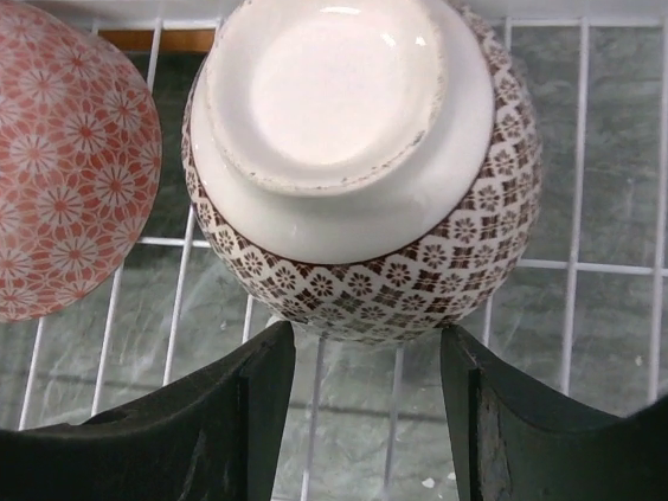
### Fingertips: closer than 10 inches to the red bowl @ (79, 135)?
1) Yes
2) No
1) Yes

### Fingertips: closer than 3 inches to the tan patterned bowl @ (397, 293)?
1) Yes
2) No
1) Yes

